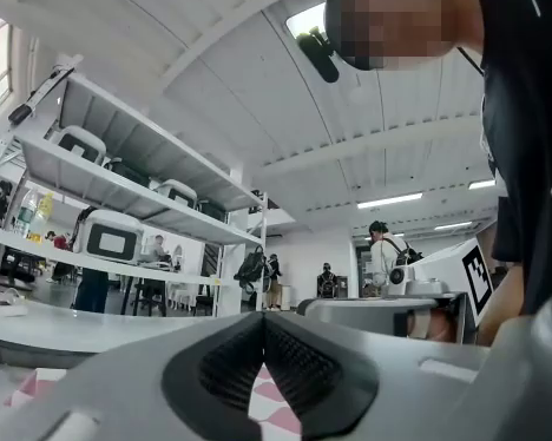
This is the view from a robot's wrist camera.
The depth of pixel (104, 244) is 0.68 meters.
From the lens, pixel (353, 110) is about 2.10 meters away.
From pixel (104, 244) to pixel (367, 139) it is 3.23 meters.
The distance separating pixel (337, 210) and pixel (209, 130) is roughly 3.97 meters.
